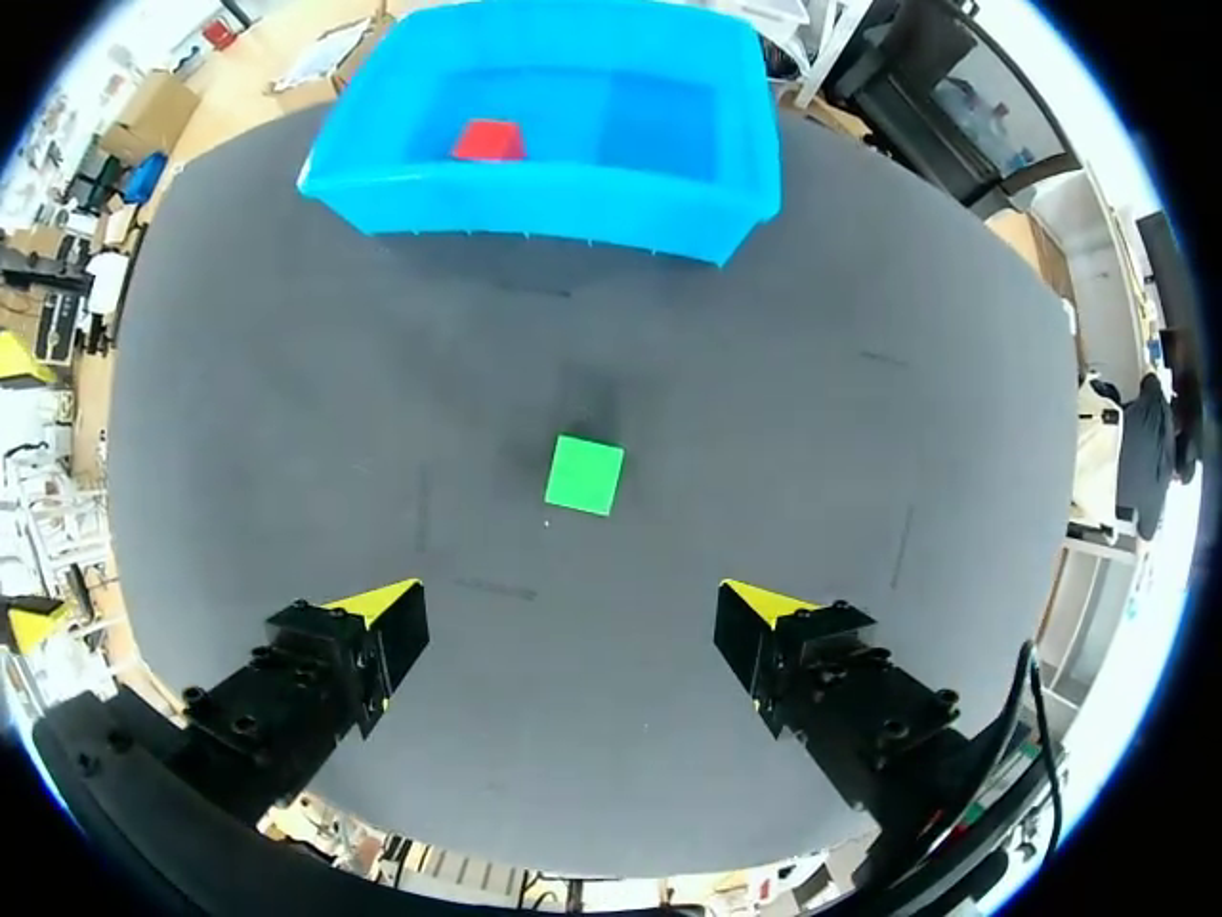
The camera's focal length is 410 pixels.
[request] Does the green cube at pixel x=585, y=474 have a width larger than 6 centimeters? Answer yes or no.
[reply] no
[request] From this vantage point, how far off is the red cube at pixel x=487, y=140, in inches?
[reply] 6.4 inches
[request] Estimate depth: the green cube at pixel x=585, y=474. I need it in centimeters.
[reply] 16.8 centimeters
